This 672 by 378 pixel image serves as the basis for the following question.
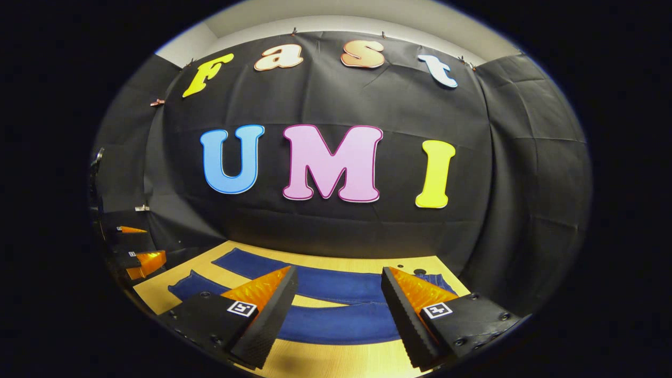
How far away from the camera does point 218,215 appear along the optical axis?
654 millimetres

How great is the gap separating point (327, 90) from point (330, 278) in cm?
80.3

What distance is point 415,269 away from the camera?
0.621 metres

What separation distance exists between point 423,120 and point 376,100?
0.688 feet

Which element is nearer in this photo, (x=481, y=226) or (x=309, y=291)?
(x=309, y=291)

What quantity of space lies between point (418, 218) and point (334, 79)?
742mm

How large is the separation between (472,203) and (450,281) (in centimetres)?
44.2

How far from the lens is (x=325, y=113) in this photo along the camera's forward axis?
1.867 feet

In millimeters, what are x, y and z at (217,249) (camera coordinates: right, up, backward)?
(-569, -326, -622)

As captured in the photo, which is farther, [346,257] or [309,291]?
[346,257]

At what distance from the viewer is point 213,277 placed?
1.398 feet

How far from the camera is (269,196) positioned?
2.067 feet

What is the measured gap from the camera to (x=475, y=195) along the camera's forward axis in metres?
0.636

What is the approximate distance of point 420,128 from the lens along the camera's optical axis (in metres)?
0.577

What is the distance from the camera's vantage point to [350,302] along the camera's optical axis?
413 millimetres

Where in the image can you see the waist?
(435, 282)

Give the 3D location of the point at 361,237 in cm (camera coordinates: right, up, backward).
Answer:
(10.3, -22.5, -66.9)
